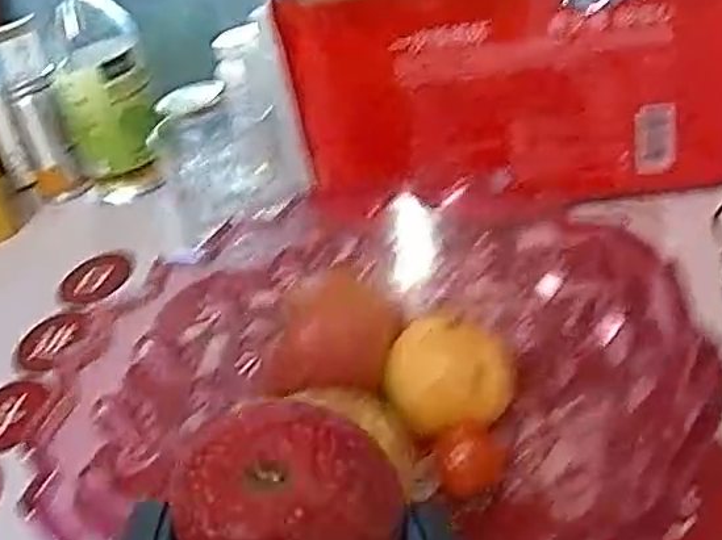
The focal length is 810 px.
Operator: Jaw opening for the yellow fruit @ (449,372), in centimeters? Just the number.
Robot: 5.4
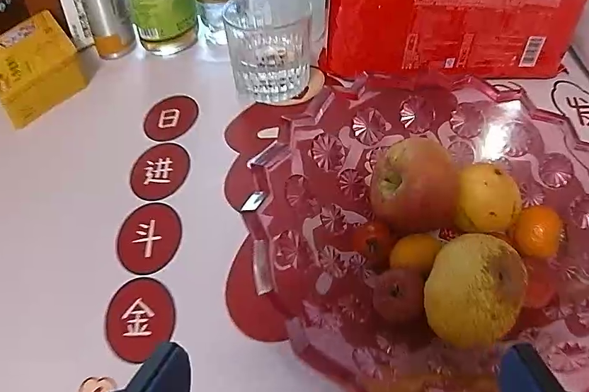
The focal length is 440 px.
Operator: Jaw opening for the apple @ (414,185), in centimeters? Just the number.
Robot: 5.9
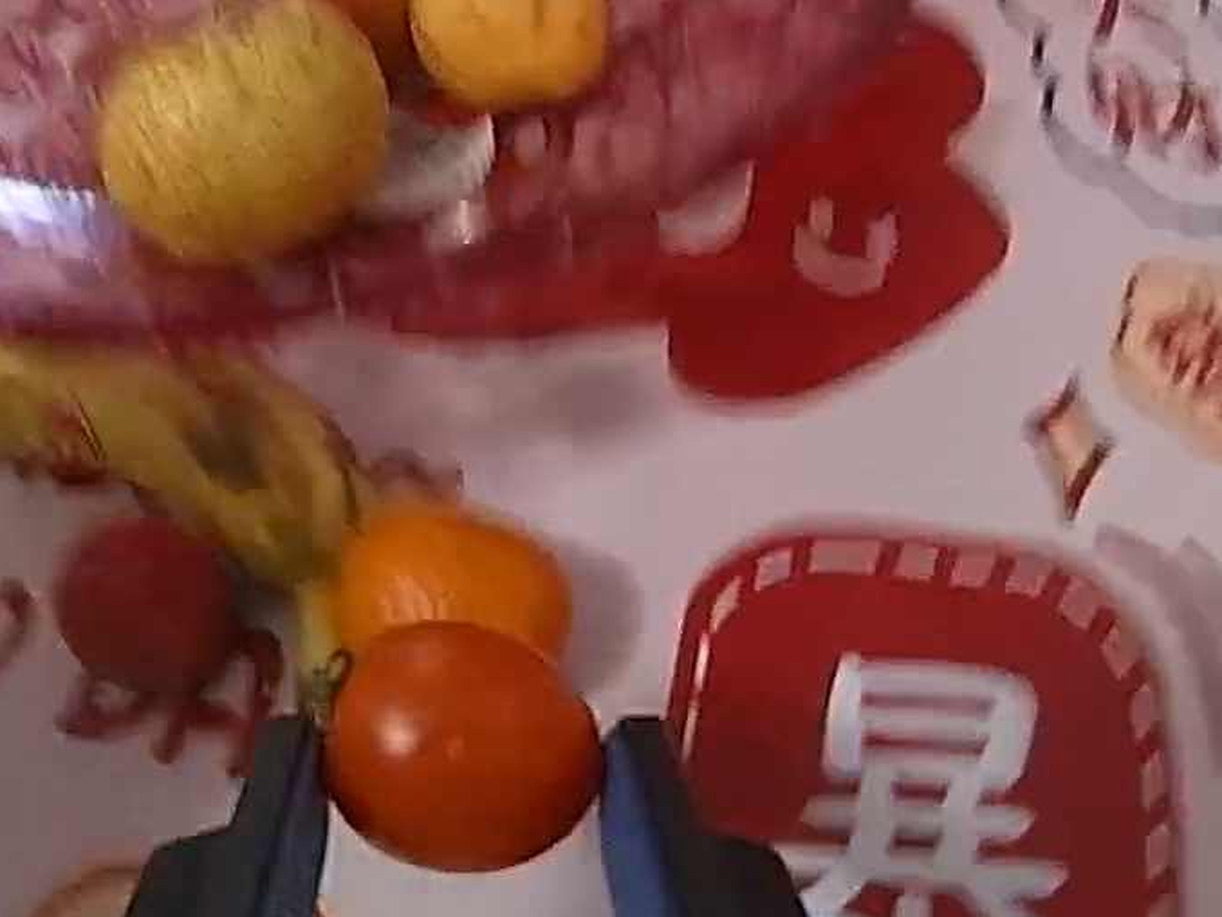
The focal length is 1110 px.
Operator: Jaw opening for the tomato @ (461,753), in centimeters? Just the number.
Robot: 3.0
